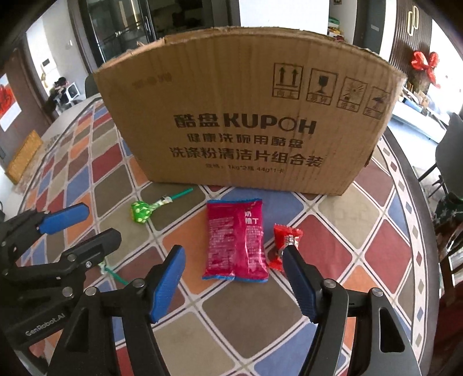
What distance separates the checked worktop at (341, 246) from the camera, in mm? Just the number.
153
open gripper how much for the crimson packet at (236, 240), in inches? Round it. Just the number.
2
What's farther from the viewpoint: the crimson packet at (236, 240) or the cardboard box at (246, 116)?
crimson packet
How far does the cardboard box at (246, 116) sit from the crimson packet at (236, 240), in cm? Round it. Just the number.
10
